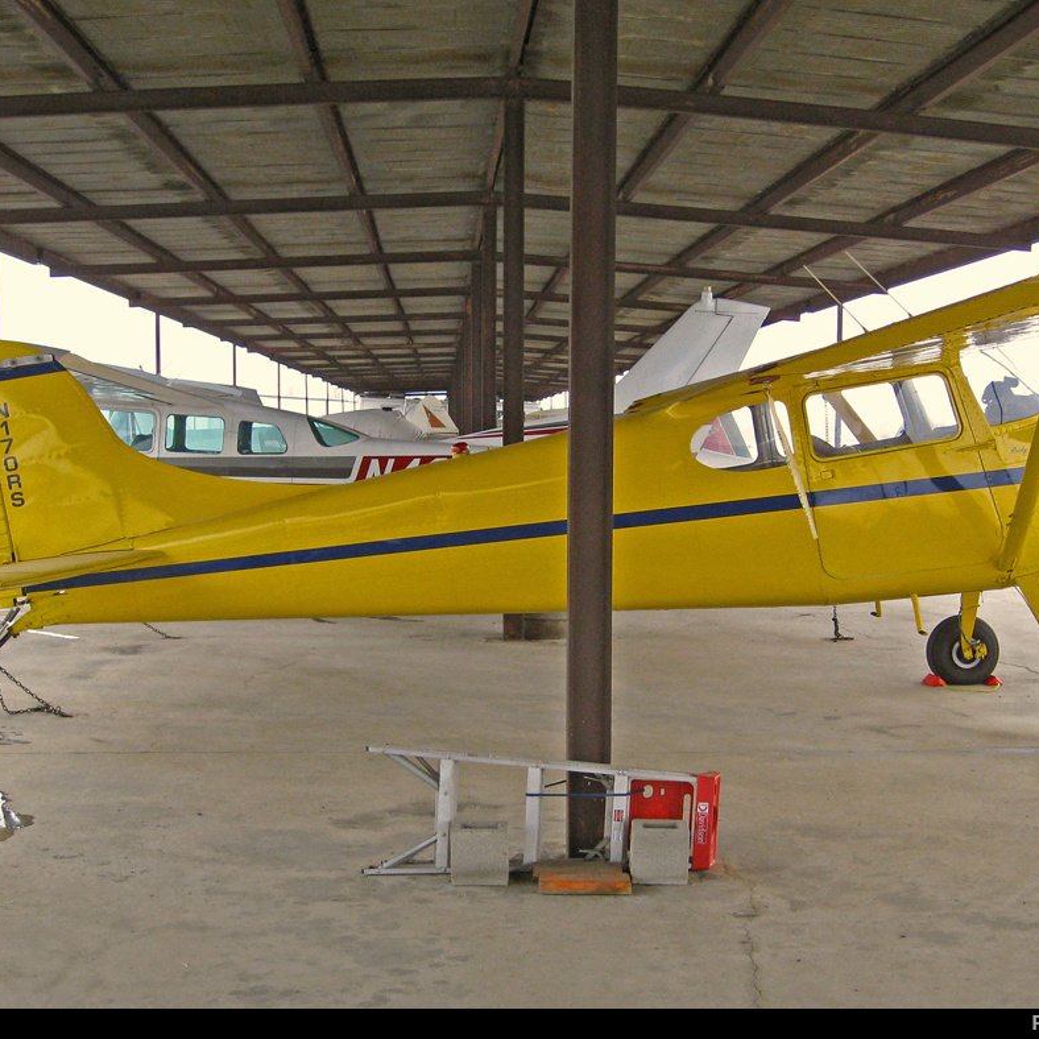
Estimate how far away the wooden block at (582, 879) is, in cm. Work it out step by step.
Edge pixels: (533, 876), (629, 876)
Physical size ~ 38.3 cm
Size in pixels = 629 - 533 = 96 px
Focal length ~ 1060 px
Depth = focal length * physical size / size in pixels = 1060 * 38.3 / 96 = 422.9 cm
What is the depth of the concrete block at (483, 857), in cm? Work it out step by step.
Edge pixels: (479, 822), (479, 885)
Physical size ~ 25.6 cm
Size in pixels = 885 - 822 = 63 px
Depth = focal length * physical size / size in pixels = 1060 * 25.6 / 63 = 430.7 cm
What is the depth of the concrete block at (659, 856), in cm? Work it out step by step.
Edge pixels: (659, 819), (659, 884)
Physical size ~ 26.6 cm
Size in pixels = 884 - 819 = 65 px
Depth = focal length * physical size / size in pixels = 1060 * 26.6 / 65 = 433.8 cm
